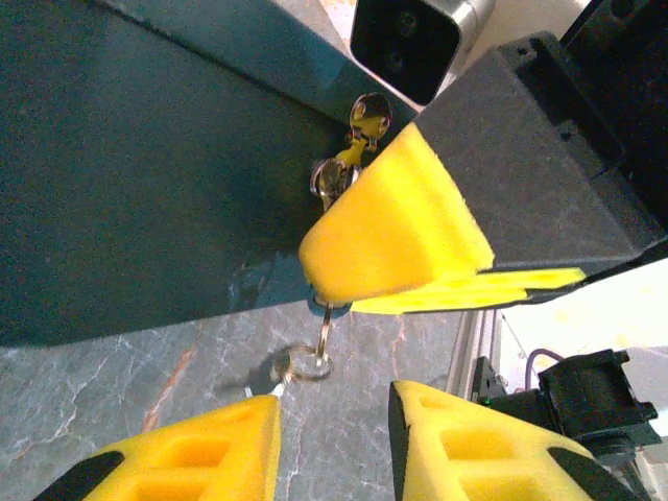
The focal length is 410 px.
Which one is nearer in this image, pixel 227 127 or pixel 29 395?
pixel 227 127

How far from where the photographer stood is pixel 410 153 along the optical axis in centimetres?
8.9

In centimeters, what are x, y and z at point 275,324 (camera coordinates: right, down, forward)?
(-3.3, 4.4, 24.9)

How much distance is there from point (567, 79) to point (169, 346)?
0.181 metres

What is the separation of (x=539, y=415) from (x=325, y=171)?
384 millimetres

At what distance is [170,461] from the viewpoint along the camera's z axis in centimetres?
7.0

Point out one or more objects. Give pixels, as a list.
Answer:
- key (327, 329)

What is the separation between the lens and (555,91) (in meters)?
0.108

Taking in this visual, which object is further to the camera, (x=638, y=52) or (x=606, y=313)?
(x=606, y=313)

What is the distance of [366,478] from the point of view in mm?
258

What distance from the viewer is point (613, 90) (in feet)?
0.331

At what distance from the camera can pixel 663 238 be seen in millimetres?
95

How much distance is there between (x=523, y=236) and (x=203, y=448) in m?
0.075

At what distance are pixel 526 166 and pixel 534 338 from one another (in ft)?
2.317

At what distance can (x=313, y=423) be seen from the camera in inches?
9.49

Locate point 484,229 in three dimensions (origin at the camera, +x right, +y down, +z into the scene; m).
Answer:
(0.032, -0.005, 0.085)

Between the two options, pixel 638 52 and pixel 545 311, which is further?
pixel 545 311

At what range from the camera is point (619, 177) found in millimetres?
99
